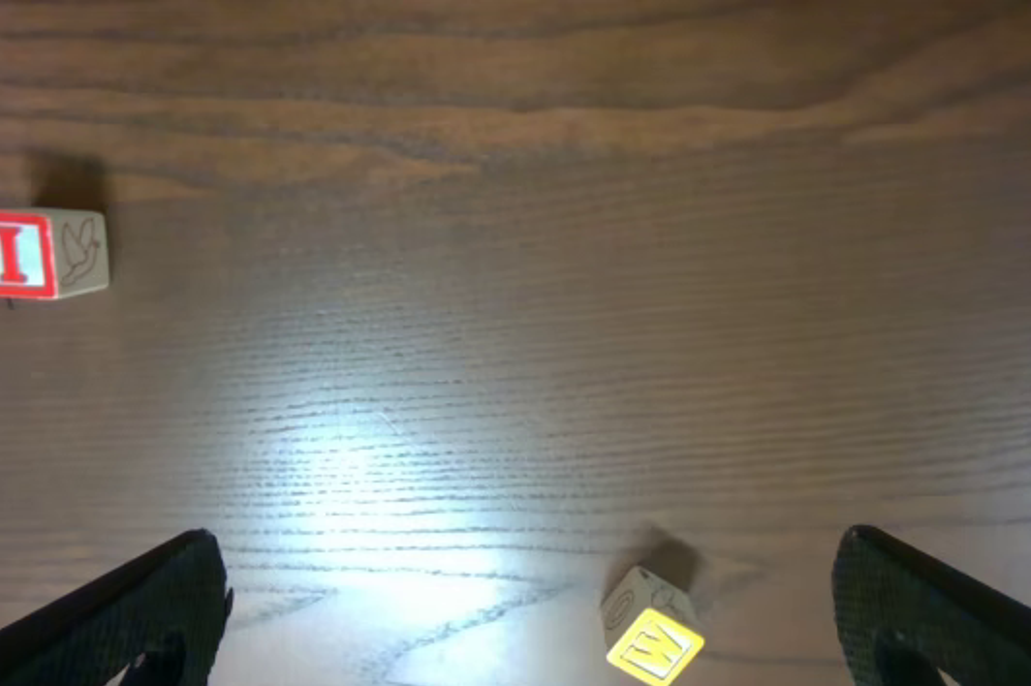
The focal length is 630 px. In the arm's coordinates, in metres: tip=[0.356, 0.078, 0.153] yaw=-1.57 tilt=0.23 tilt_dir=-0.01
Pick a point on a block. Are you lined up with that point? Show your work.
Block: at (37, 250)
Going straight down, the gripper lands at: (522, 351)
Offset right in the picture ≈ -0.169 m
Offset up in the picture ≈ 0.041 m
Picture right, in the arm's axes = (cos(yaw), sin(yaw)) = (cos(-1.57), sin(-1.57)) = (0.001, -1.000)
Picture up, in the arm's axes = (-sin(yaw), cos(yaw)) = (1.000, 0.001)
Move = offset right × picture right + offset up × picture up = -0.169 × (0.001, -1.000) + 0.041 × (1.000, 0.001) = (0.041, 0.169) m
Target = tip + move = (0.356, 0.078) + (0.041, 0.169) = (0.397, 0.247) m
Length of the move = √(0.041² + 0.169²) = 0.174 m
Lined up (within 0.02 m)? 0.174 ≥ 0.02, so no
